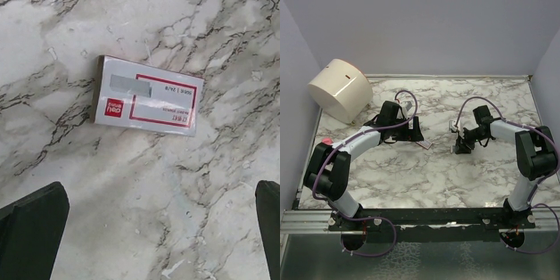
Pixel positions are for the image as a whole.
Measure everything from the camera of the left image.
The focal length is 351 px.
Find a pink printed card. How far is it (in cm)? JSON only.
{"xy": [149, 103], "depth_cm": 20.9}
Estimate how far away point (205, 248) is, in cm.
26.8
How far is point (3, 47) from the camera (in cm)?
17.6
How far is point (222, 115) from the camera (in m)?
0.25
